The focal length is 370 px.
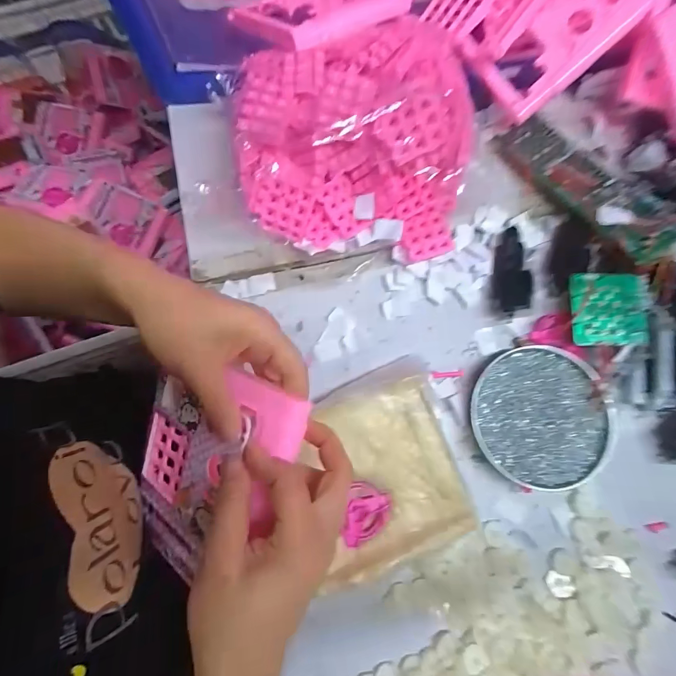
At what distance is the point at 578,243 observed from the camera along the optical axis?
407mm

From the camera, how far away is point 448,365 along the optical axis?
0.399 m

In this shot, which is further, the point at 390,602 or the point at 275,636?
the point at 390,602

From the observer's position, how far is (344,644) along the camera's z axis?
1.133ft

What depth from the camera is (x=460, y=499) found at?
341mm

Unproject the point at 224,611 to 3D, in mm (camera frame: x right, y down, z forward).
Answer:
(-58, 139, 189)

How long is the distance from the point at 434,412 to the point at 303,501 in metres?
0.188

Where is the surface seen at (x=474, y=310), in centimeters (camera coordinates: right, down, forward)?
(15.1, -3.0, 41.0)

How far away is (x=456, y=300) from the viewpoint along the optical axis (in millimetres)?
410

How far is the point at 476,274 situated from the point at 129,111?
1031 mm

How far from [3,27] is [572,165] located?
1230mm

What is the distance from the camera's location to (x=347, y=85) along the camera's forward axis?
13.71 inches

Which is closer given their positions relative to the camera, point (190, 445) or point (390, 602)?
point (190, 445)

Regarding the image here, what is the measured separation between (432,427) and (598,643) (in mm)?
242

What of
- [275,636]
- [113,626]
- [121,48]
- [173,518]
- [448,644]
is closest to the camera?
[275,636]

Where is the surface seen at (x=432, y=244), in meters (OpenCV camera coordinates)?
(0.102, -0.100, 0.398)

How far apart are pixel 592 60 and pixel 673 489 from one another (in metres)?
0.456

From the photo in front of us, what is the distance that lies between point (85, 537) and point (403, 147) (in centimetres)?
37.9

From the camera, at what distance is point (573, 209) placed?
407 millimetres

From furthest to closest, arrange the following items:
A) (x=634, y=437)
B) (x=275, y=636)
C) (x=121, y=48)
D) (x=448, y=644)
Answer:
(x=121, y=48) > (x=634, y=437) > (x=448, y=644) > (x=275, y=636)

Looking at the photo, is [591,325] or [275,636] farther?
[591,325]

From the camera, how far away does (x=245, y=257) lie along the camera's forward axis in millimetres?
408

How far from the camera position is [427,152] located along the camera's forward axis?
1.114ft
